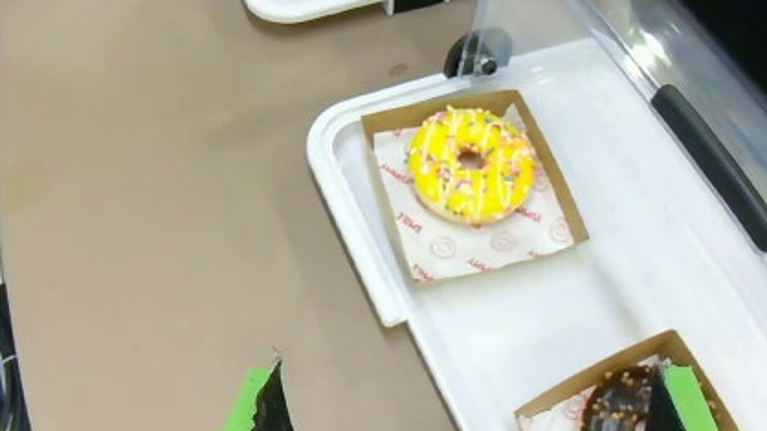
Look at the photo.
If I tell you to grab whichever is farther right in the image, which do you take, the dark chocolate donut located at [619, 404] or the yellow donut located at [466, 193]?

the dark chocolate donut

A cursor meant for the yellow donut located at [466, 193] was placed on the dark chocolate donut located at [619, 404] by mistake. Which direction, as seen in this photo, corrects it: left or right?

left

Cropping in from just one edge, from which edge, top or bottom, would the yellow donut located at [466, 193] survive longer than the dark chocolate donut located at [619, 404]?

bottom

